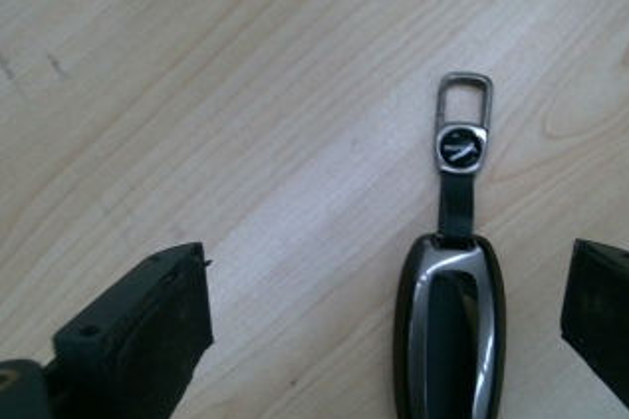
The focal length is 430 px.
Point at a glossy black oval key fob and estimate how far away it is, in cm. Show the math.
Position in the image: (451, 296)
Edges: (396, 351), (503, 354)
Size in pixels = √((503 - 396)² + (354 - 351)²) = 107 px
Real size ≈ 3.9 cm
Distance = focal length · real size / size in pixels = 430 · 3.9 / 107 = 15.7 cm
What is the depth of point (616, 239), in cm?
16.9
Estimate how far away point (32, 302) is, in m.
0.197
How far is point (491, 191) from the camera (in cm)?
17.6
